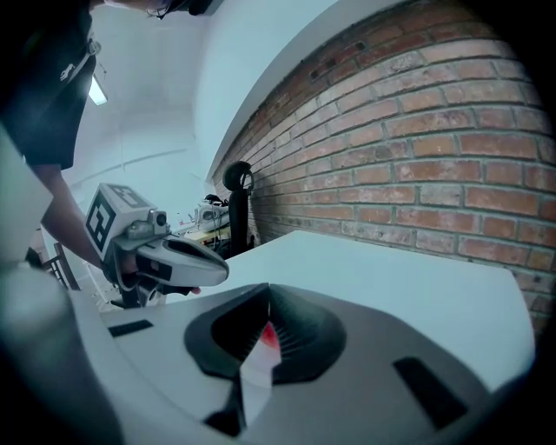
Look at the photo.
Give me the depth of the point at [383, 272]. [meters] Roughly 0.247 m from the viewpoint.
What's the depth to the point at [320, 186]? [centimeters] It's 48.6 cm away.
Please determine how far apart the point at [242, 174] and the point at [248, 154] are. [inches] Just about 9.7 in.
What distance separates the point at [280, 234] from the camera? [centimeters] Close to 82.9 cm.
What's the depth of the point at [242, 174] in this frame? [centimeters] Maybe 73.9 cm.
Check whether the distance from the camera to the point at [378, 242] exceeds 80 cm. No.
